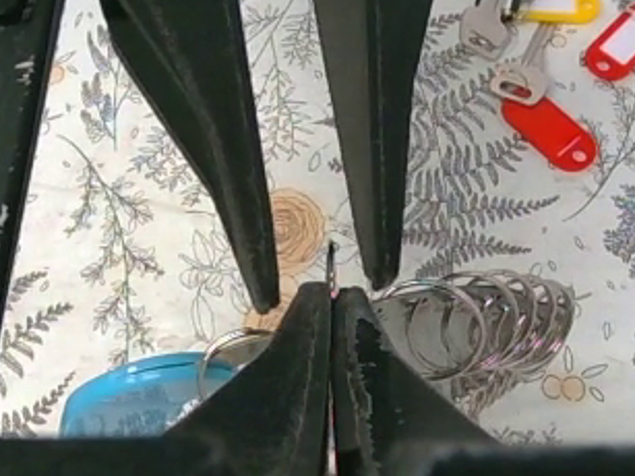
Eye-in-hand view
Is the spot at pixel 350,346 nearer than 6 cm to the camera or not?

nope

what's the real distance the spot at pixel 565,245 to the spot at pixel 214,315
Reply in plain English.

Roughly 14.7 cm.

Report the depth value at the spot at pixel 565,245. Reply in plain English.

Roughly 33.3 cm.

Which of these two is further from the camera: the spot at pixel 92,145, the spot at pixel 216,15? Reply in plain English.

That's the spot at pixel 92,145.

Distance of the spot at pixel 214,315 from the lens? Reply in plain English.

About 33.3 cm from the camera.

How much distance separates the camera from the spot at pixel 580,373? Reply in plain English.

31.3 cm or so.

